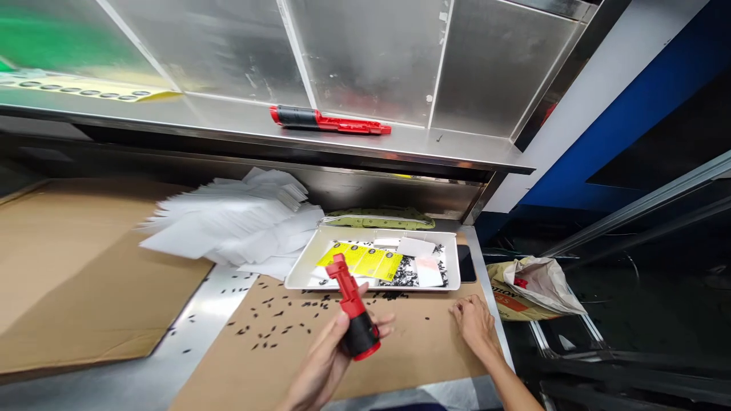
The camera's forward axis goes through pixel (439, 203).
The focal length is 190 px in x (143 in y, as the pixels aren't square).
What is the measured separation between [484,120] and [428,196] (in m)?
0.330

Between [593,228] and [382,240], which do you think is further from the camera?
[593,228]

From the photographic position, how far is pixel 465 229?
0.683 m

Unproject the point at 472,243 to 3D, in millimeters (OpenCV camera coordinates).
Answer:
(111, 179, 632)

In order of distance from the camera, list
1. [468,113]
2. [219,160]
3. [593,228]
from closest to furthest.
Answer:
[468,113] < [219,160] < [593,228]

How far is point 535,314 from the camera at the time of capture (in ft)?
2.868

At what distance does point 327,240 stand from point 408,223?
262 mm

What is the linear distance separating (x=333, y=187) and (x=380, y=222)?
224mm

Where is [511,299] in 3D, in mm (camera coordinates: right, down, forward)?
(339, 599, 881)

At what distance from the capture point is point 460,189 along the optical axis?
22.93 inches

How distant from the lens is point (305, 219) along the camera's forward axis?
1.808 ft

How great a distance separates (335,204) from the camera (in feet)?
2.059

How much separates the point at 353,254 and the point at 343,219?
0.432 ft

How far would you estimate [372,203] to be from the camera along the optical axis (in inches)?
24.72

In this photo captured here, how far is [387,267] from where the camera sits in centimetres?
49.5

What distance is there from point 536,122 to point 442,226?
497 mm

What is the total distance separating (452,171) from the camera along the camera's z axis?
0.562m

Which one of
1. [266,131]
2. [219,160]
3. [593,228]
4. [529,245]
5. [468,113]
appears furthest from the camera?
[529,245]

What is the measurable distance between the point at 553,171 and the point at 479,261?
417 mm

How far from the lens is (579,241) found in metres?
0.783

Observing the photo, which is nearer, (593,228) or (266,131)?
(266,131)

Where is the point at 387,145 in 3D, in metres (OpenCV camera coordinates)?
(-0.084, -0.123, 0.297)

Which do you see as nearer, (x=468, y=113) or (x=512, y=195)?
(x=468, y=113)
